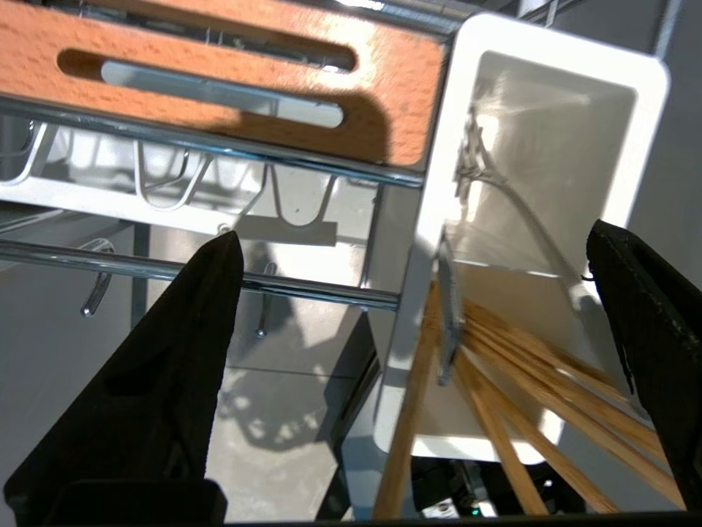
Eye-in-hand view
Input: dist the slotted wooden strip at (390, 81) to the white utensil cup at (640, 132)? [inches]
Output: 3.6 inches
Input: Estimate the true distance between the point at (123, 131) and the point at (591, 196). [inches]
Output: 6.7 inches
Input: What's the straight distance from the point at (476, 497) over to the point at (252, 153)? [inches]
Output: 26.1 inches
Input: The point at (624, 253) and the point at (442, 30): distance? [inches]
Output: 3.7 inches
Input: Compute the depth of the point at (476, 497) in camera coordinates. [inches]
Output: 26.2 inches
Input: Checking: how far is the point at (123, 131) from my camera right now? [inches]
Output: 6.2 inches
